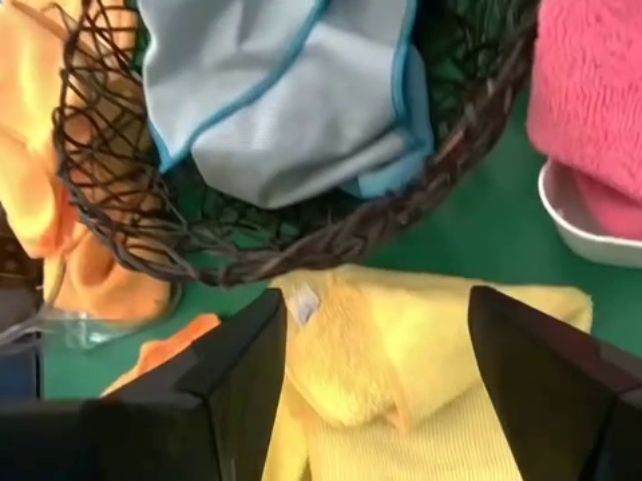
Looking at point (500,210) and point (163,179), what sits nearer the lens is point (500,210).
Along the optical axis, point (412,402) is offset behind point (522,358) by 133 mm.
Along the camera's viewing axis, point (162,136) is 266 mm out.
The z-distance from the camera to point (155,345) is 303 mm.
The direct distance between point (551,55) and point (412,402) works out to 163 mm.
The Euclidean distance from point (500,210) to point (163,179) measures 231 mm.
